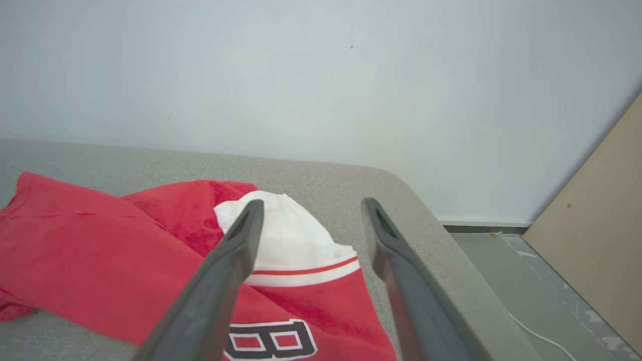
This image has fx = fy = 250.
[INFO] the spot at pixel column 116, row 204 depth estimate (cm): 23
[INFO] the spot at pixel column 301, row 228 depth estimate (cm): 25
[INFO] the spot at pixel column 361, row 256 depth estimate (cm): 30
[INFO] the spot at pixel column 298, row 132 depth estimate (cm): 63
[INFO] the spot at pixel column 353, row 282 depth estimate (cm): 23
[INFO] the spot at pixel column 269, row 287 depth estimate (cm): 20
